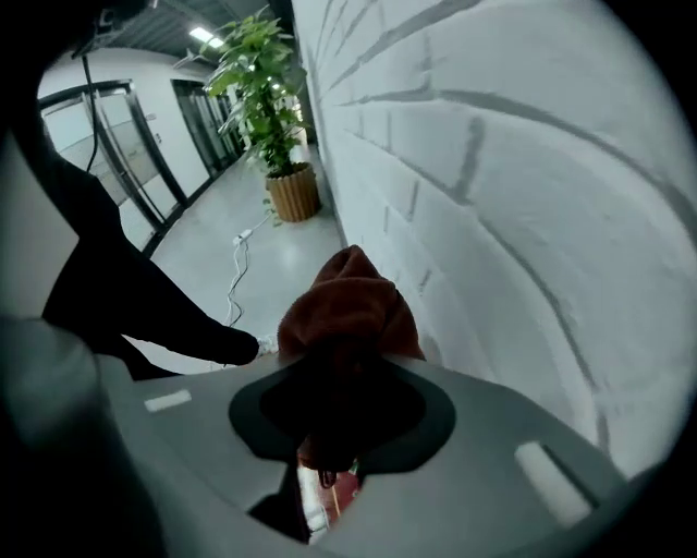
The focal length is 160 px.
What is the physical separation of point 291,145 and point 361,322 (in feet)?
4.022

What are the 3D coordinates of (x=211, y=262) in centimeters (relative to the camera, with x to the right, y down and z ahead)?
(-110.7, -11.4, 110.2)

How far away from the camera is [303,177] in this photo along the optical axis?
1.003 m

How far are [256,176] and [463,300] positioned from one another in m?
2.905

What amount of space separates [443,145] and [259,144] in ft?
3.769

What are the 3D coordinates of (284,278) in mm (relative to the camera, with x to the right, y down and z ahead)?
(-376, 13, 925)

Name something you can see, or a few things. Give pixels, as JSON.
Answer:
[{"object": "white brick wall", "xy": [513, 164]}]

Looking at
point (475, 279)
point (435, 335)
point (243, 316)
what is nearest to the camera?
point (475, 279)

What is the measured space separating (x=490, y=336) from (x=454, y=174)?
4.18 inches

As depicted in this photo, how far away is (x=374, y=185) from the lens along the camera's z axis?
252 millimetres

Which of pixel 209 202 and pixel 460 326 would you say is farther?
pixel 209 202

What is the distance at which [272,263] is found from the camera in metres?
1.005

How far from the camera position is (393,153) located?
15.5 centimetres

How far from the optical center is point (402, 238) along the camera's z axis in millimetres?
197

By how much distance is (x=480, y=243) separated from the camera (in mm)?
82

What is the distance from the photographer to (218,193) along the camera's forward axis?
78.64 inches

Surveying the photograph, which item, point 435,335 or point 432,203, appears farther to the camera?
point 435,335

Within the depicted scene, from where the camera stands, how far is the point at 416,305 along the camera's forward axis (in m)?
0.195
